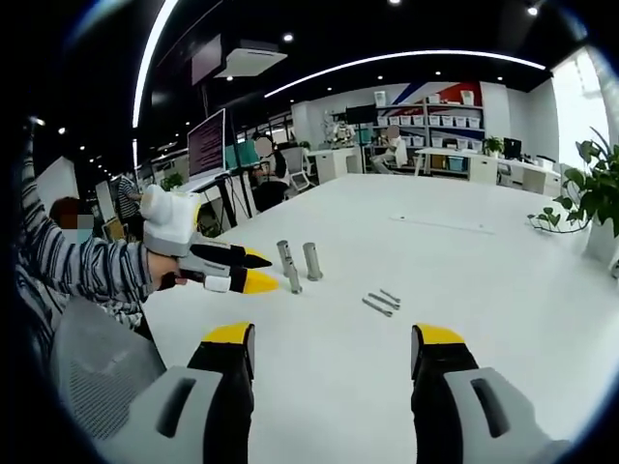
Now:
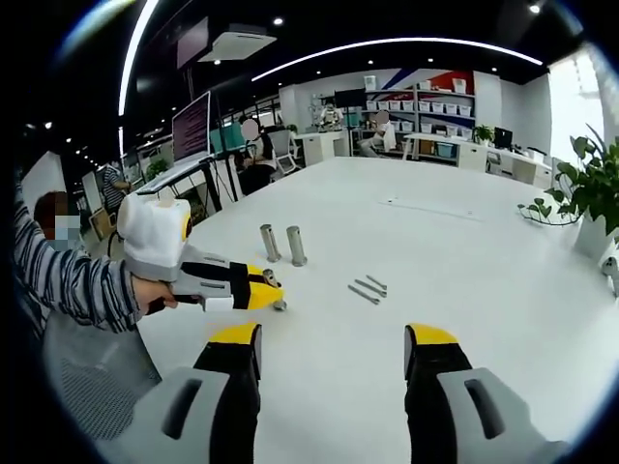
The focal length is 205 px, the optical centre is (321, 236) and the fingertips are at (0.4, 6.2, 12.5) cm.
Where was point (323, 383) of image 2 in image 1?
[331, 392]
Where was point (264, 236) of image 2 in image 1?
[281, 252]
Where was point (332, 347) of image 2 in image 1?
[344, 358]
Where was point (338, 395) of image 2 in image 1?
[346, 404]
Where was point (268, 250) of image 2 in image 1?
[284, 266]
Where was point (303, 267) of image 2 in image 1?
[318, 281]
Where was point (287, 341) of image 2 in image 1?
[297, 353]
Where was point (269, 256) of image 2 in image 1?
[285, 271]
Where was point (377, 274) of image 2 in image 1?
[390, 288]
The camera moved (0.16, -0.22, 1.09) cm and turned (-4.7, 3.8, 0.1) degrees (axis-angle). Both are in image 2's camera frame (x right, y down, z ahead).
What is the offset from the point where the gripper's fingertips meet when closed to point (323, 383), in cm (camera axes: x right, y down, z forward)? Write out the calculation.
In image 1: (331, 392)
Lens distortion: too large to triangulate
Depth by eye ≈ 16.5 cm
Right of the camera ≈ 0.2 cm
Down from the camera ≈ 14.6 cm
Offset = (right, down, depth) - fingertips = (0.2, 14.6, 16.5) - (0.4, 6.2, 12.5) = (-0.2, 8.4, 4.0) cm
Between the fingers? no
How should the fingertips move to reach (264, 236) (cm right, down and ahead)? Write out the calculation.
In image 1: (281, 252)
Lens distortion: small
Corrected for the turn = (281, 252) rotated by (4.7, -3.8, -0.1) degrees = (267, 235)
Shift in x = 267 - 264 = 3 px, too small to triangulate
Depth by eye ≈ 32.5 cm
Right of the camera ≈ -9.3 cm
Down from the camera ≈ 0.0 cm
Offset = (right, down, depth) - fingertips = (-9.3, 0.0, 32.5) - (0.4, 6.2, 12.5) = (-9.7, -6.2, 20.0) cm
Between the fingers? no
